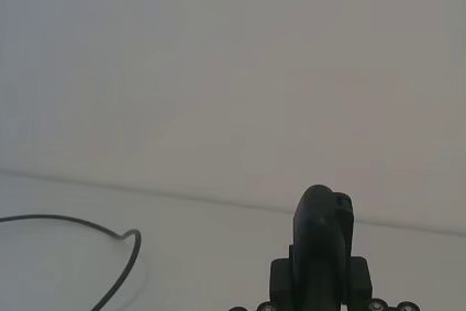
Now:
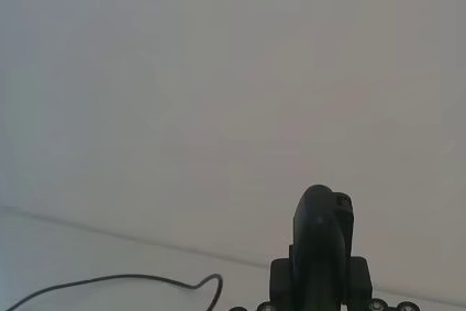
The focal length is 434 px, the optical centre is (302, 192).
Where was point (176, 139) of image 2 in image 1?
[96, 57]
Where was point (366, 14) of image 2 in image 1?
out of view
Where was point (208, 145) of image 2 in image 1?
[136, 65]
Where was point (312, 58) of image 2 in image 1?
out of view
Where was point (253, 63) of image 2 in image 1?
out of view
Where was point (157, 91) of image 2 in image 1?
out of view
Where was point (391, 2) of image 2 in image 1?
out of view
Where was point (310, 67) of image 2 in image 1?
out of view
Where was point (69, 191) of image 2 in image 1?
out of view
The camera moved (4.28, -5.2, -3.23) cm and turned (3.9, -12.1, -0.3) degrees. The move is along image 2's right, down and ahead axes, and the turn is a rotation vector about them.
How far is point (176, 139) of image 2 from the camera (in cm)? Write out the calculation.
Match in image 1: (96, 57)
Lens distortion: small
With the camera's turn undone = (96, 57) rotated by (-3.9, 12.1, 0.3) degrees = (203, 96)
Shift in y = 96 - 139 = -43 px
Pixels from centre = 96 - 192 = -96 px
Depth = (focal length * move down - pixels from centre * move ahead) / shift = (434 * (-5.2) - (-96) * (-3.23)) / (-43) = (-2256.8 - 310.08) / (-43) = -2566.88 / (-43) = 59.7 cm
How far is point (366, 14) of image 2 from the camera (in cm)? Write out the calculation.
Match in image 1: out of view, so can't triangulate
Depth ≈ 42.7 cm
